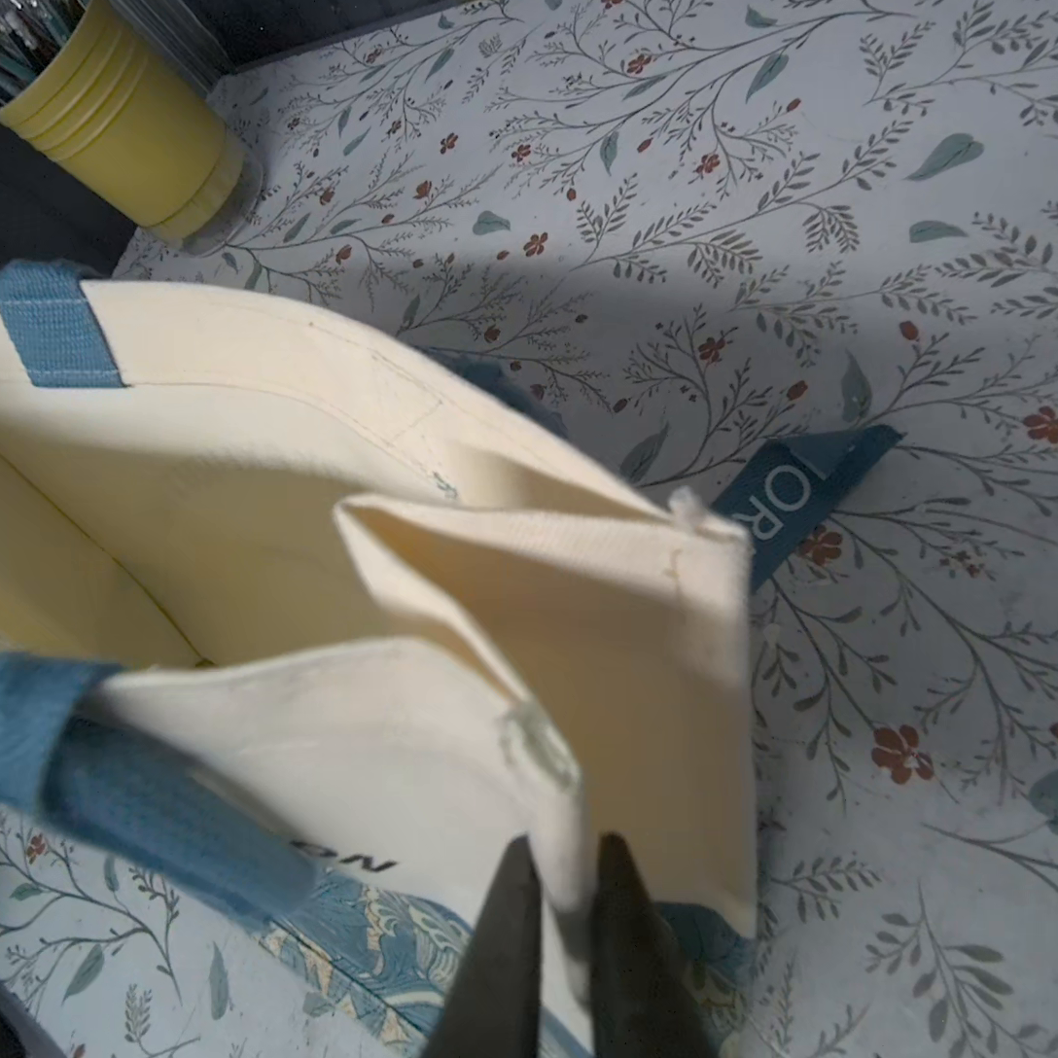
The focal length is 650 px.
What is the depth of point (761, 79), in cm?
36.6
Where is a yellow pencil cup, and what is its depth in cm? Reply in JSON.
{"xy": [110, 113], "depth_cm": 46.0}
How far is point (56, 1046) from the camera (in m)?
0.34
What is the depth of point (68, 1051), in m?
0.33
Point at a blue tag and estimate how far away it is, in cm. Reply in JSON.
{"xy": [804, 474], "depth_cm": 27.4}
